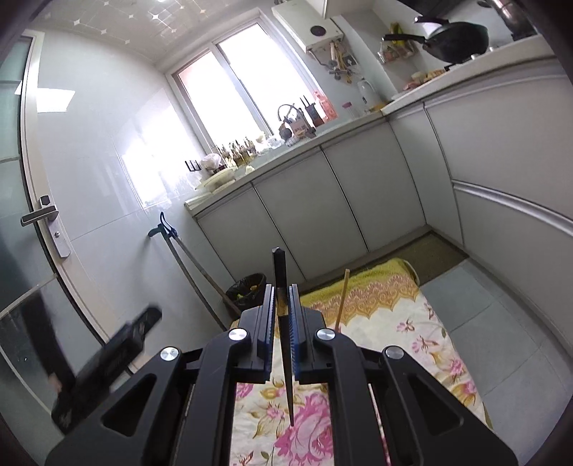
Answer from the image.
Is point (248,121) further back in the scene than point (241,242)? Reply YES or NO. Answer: YES
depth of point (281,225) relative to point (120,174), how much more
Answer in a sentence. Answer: The range offset of point (281,225) beyond point (120,174) is 422mm.
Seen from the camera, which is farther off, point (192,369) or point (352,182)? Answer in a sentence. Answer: From the camera's viewpoint, the farther of point (192,369) and point (352,182) is point (352,182).
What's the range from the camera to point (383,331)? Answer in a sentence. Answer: The z-distance from the camera to point (383,331) is 425mm.
